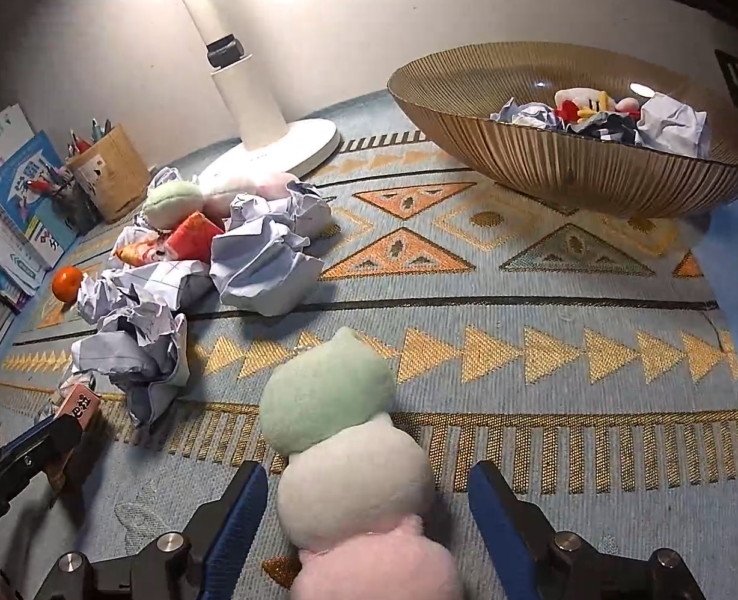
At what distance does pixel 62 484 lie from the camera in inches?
6.11

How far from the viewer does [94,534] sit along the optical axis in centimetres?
13.0

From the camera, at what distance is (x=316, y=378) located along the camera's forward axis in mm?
121

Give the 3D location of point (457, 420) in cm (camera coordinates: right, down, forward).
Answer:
(3.4, 4.5, 13.2)

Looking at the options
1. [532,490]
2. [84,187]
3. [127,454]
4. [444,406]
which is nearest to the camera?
[532,490]

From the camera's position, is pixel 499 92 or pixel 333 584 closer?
pixel 333 584

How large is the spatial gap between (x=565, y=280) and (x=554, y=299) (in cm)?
1.5

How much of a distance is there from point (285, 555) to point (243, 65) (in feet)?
1.270

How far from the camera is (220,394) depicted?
0.564ft

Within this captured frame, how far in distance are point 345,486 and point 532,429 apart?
0.240ft

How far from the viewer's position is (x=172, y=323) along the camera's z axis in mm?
167

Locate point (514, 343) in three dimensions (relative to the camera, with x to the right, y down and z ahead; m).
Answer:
(0.062, 0.017, 0.149)

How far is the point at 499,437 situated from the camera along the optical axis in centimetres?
12.3

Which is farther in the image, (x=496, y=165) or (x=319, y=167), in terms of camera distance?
(x=319, y=167)

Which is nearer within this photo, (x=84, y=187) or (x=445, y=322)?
(x=445, y=322)

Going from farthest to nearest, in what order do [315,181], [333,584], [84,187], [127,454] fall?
[84,187] → [315,181] → [127,454] → [333,584]

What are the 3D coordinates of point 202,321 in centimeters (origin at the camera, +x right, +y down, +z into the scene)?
(-10.4, 1.0, 21.5)

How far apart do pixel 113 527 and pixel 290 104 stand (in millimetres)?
441

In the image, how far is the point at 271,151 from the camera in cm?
34.0

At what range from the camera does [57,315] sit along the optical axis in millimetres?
319

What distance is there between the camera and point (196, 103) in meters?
0.401

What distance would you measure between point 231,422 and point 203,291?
0.330 feet

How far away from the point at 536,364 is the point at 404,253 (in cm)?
9.7
